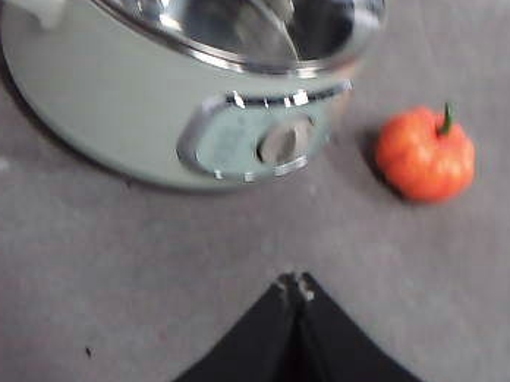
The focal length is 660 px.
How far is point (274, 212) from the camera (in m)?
0.49
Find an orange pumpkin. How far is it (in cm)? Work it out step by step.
Pixel: (425, 154)
Edges: (404, 113), (447, 198)
Size in pixels = √((447 − 404)² + (198 − 113)²) = 95 px
Actual size ≈ 7.8 cm
Distance from the camera = focal length × actual size ÷ size in pixels = 660 × 7.8 ÷ 95 = 54.2 cm
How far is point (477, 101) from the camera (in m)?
0.69
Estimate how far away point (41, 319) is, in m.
0.37
